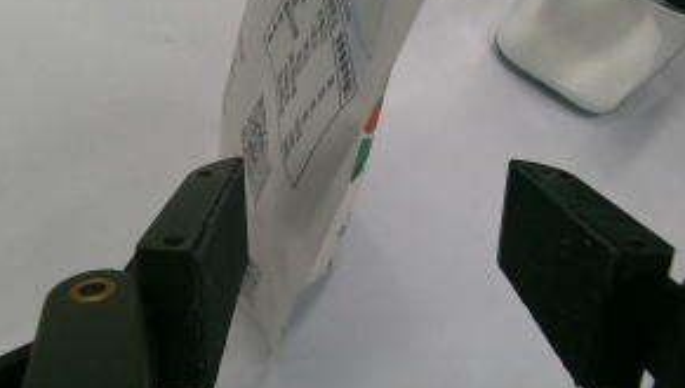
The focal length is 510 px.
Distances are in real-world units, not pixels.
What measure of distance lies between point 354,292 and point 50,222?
10.5 cm

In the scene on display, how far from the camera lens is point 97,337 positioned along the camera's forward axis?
0.196ft

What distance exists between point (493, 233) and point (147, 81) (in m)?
0.153

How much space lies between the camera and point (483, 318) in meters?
0.187

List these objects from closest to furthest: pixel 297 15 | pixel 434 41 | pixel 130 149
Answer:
1. pixel 297 15
2. pixel 130 149
3. pixel 434 41

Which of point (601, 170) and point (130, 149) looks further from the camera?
point (601, 170)

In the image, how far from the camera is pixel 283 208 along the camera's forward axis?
95 mm

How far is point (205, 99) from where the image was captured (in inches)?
8.17

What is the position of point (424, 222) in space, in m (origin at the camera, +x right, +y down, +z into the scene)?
(0.032, 0.011, 0.203)

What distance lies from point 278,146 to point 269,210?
13 millimetres

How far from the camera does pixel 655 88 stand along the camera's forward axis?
0.286 m

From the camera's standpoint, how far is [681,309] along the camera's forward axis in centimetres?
6.9

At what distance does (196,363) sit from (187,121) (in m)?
0.141

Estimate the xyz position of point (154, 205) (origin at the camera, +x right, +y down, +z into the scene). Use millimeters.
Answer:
(-66, 4, 178)

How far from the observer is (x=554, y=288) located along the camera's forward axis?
8.9 cm

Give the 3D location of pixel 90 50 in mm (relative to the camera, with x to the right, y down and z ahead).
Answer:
(-104, -59, 207)

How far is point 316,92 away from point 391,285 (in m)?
0.111

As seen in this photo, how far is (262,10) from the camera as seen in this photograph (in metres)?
0.115

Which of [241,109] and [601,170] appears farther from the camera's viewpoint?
[601,170]

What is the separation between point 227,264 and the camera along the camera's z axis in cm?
9.0

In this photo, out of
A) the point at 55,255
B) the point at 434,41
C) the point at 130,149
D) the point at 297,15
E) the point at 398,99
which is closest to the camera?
the point at 297,15

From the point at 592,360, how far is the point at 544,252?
0.065 ft

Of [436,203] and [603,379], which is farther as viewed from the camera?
[436,203]
